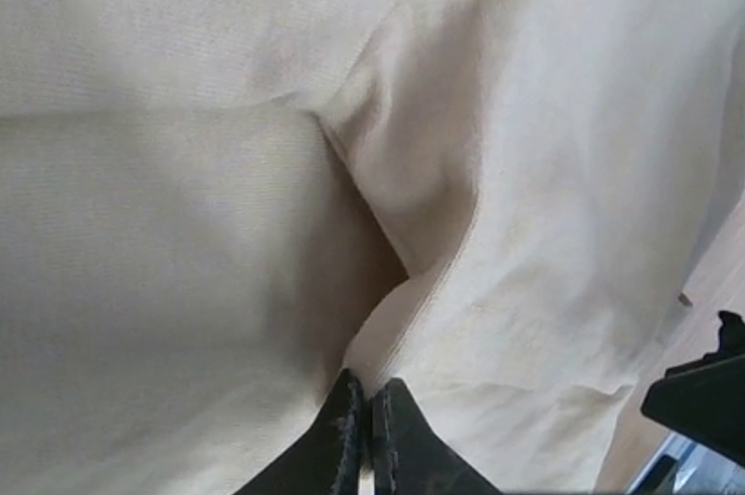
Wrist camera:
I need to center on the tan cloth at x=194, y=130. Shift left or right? Left.
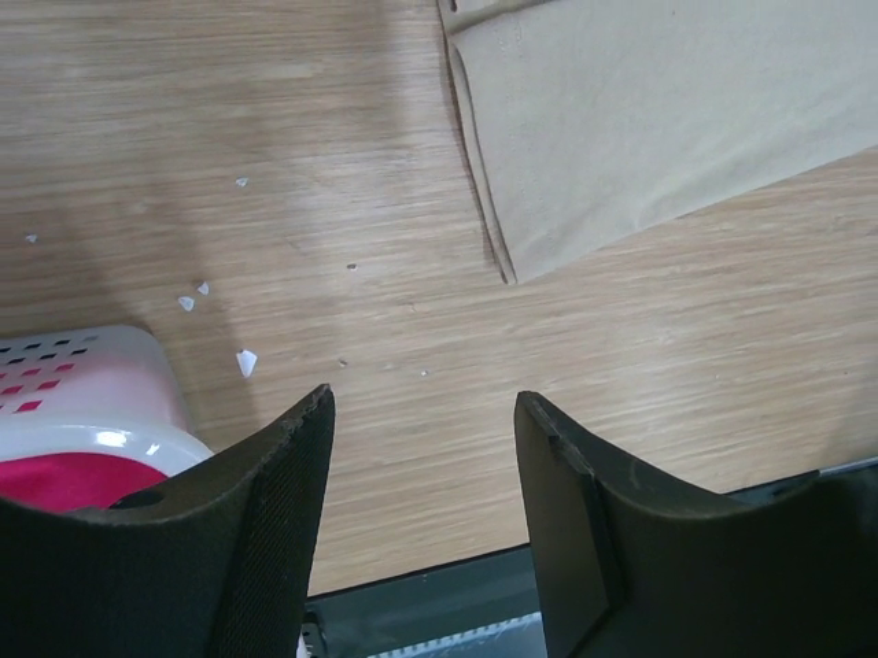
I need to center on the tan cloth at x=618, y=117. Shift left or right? Right.
